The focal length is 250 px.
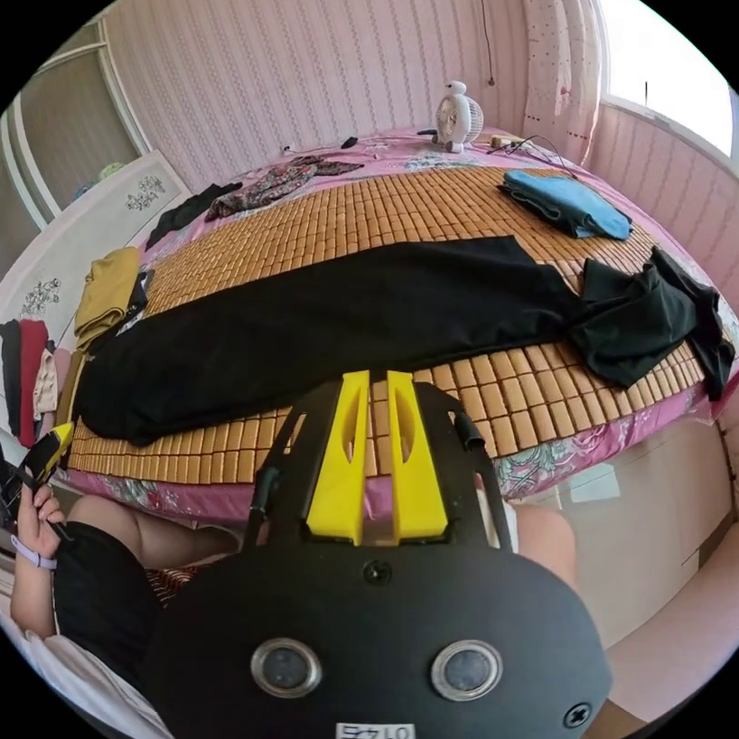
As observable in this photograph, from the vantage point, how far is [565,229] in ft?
1.200

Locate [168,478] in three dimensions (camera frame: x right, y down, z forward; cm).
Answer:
(-28.8, 15.2, 27.5)

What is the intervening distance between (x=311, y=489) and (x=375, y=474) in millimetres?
177

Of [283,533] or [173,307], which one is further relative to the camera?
[173,307]

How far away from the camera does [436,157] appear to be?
0.709 metres

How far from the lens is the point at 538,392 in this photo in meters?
0.234

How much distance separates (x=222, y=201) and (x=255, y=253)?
51.7 centimetres

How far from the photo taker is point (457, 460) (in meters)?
0.072

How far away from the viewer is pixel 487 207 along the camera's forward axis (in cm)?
45.4

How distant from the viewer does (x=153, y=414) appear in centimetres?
31.7

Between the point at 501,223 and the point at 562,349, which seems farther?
the point at 501,223

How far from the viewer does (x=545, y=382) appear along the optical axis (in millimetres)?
237

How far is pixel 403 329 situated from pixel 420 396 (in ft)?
0.703

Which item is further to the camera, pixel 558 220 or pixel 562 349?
pixel 558 220

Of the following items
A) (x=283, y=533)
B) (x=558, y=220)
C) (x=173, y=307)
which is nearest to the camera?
(x=283, y=533)

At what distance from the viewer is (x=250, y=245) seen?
0.568m

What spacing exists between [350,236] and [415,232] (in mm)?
130

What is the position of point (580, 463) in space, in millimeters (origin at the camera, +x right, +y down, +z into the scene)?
(240, 107, 215)

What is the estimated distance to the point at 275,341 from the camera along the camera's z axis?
1.095 ft

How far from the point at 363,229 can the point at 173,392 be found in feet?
1.521

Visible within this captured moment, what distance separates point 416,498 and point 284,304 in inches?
14.39

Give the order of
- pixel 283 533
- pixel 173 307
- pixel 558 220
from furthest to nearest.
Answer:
pixel 173 307 → pixel 558 220 → pixel 283 533

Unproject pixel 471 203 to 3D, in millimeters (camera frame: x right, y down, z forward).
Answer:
(225, -374, 471)
